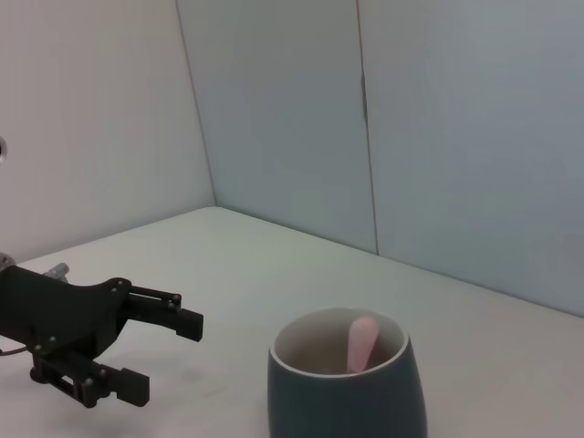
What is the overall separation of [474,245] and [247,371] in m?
0.249

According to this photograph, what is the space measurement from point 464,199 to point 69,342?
365 millimetres

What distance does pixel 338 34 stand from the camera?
58.6 cm

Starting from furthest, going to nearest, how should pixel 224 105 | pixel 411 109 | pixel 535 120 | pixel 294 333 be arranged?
pixel 224 105 > pixel 411 109 > pixel 535 120 > pixel 294 333

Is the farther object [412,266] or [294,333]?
[412,266]

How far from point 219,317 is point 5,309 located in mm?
218

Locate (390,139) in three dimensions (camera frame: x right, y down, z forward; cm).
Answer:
(9.6, -8.5, 57.6)

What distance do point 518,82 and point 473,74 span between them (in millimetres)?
43

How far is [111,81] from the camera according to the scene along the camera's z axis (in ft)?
2.645

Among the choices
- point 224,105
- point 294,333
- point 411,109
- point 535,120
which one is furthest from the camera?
point 224,105

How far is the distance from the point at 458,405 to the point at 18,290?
12.23 inches

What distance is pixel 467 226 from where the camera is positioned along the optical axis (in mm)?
536

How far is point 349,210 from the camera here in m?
0.668

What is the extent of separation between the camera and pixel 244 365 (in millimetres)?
461

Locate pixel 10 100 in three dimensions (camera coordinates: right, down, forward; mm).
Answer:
(-377, -157, 731)

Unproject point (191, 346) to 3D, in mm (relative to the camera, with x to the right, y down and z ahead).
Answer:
(-97, 114, 501)

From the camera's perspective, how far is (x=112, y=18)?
0.787 metres

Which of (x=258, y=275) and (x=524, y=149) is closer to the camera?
(x=524, y=149)

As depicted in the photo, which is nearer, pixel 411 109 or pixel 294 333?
pixel 294 333

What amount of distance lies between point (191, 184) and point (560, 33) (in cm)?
63.7

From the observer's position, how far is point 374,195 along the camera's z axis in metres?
0.624

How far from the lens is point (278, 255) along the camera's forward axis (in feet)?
2.257

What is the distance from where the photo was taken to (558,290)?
1.577ft
